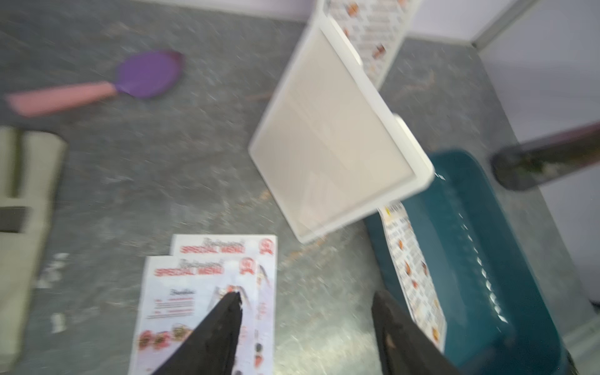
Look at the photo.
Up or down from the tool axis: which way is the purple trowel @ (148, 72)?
Up
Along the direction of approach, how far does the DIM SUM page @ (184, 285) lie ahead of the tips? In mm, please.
129 millimeters
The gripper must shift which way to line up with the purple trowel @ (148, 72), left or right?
Left
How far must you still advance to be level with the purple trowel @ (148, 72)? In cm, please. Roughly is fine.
31 centimeters
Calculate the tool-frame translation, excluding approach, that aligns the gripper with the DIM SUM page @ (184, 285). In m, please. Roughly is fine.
Left: 0.16 meters / down: 0.15 meters
